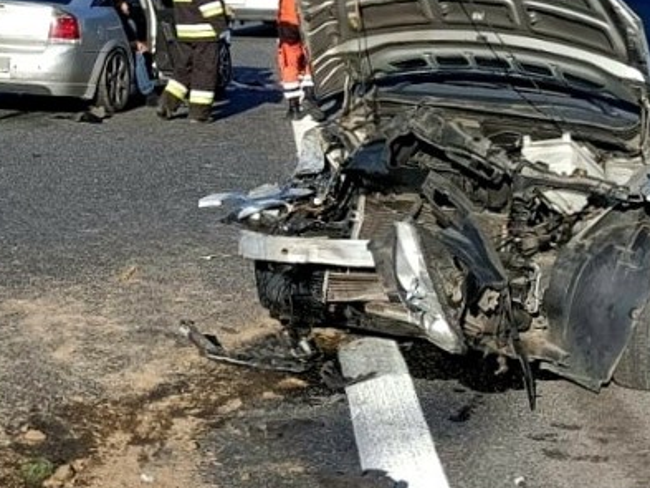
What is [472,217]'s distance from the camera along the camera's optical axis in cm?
610

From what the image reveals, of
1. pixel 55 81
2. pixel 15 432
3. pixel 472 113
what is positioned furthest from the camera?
pixel 55 81

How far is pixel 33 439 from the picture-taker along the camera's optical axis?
5.50 metres

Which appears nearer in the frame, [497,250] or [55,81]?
[497,250]

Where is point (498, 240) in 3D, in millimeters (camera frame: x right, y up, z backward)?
(669, 13, -6191)

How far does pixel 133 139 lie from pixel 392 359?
707 centimetres

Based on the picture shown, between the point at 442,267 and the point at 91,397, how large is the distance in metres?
1.41

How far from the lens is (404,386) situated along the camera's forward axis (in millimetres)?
6313

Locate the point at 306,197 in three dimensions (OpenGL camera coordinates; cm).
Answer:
(-8, 19, -671)

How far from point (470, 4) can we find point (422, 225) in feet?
3.65

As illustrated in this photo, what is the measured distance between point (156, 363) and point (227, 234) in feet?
8.93

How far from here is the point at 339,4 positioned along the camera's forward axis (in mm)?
6958

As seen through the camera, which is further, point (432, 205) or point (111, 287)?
point (111, 287)

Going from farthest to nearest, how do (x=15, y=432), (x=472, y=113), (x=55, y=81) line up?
(x=55, y=81), (x=472, y=113), (x=15, y=432)

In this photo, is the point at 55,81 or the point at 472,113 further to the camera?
the point at 55,81

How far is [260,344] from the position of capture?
6.84 metres

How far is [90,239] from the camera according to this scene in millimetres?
9001

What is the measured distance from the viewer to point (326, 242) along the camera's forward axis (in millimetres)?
6194

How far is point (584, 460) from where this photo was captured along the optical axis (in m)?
5.49

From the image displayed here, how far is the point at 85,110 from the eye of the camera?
15.5 meters

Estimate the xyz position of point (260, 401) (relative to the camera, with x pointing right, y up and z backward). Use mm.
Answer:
(-246, -599, -6108)

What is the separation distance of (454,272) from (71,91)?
9.08 meters

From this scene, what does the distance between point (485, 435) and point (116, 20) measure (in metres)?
10.2
